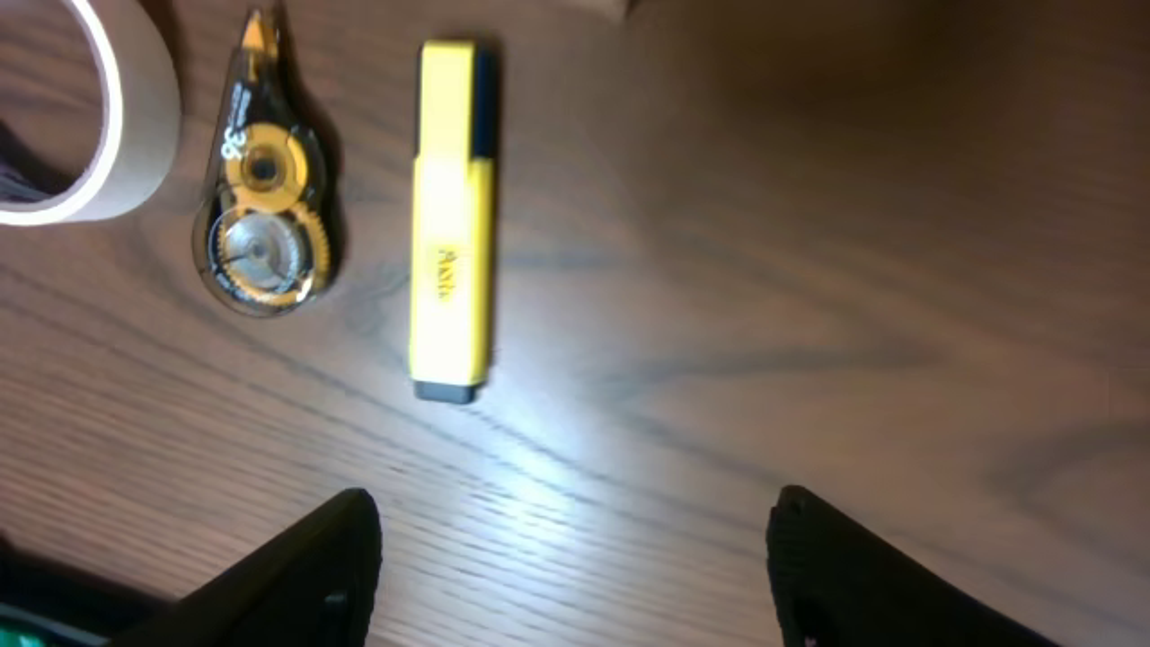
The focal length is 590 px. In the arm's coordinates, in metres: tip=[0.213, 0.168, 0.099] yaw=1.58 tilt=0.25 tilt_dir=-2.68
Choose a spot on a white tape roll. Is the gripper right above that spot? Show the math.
White tape roll: pixel (121, 178)
Spot straight below the gripper: (606, 356)
Error right in the picture: about -0.161 m
Error up in the picture: about 0.061 m
Picture right, in the arm's axes = (cos(yaw), sin(yaw)) = (cos(1.58), sin(1.58)) = (-0.009, 1.000)
Picture up, in the arm's axes = (-sin(yaw), cos(yaw)) = (-1.000, -0.009)
Move = error right * picture right + error up * picture up = -0.161 * (-0.009, 1.000) + 0.061 * (-1.000, -0.009) = (-0.060, -0.162) m
Target = tip + move = (0.213, 0.168) + (-0.060, -0.162) = (0.153, 0.006) m
Distance to move = sqrt((-0.060)^2 + (-0.162)^2) = 0.173 m
Lined up (within 0.02 m)? 0.173 >= 0.02, so no
